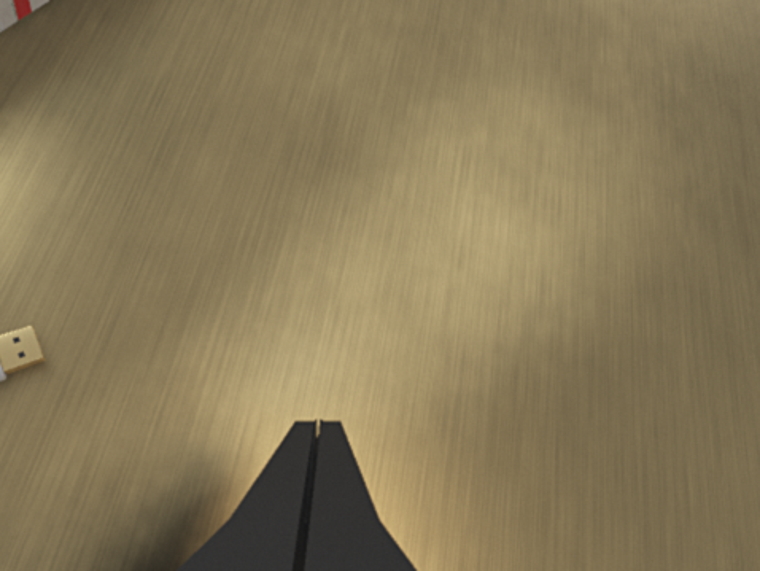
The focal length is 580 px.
the spot at [730, 42] left/right of gripper - Right.
the spot at [730, 42] vertical misalignment, end effector frame - 87 millimetres up.
lateral and vertical fingertip move to the spot at [107, 180] - 88 millimetres left and 42 millimetres up.
the spot at [45, 209] left/right of gripper - Left.
the spot at [730, 42] forward offset from the gripper tips along the gripper's axis - 330 millimetres.
estimated depth of the spot at [107, 180] - 225 millimetres.
